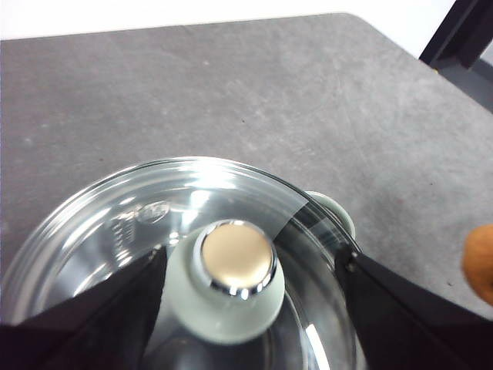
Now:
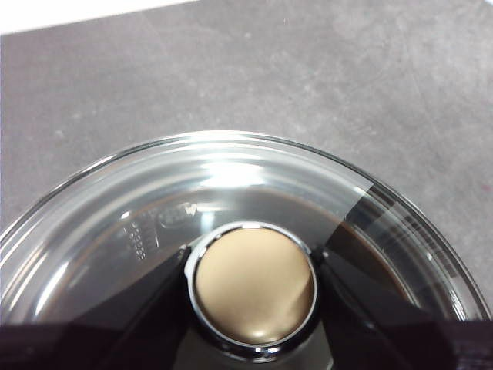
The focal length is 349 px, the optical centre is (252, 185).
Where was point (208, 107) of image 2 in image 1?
[170, 124]
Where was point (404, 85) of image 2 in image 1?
[338, 115]
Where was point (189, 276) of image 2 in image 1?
moved
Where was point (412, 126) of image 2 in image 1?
[343, 150]
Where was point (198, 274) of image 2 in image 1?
moved
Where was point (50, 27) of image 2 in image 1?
[16, 40]
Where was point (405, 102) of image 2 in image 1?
[338, 129]
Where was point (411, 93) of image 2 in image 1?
[343, 122]
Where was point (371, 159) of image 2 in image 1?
[311, 175]
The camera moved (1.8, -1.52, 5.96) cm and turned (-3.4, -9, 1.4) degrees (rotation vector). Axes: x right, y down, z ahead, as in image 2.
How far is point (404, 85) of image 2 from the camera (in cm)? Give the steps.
Same point in image 1: (338, 115)
Lens distortion: small
With the camera's turn undone = (338, 115) rotated by (3.4, 9, -1.4) degrees = (399, 86)
Shift in x = 399 - 404 = -5 px, too small to triangulate
Depth ≈ 54.0 cm
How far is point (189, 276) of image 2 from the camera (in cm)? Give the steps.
Same point in image 1: it moved, so can't triangulate
Depth ≈ 10.9 cm
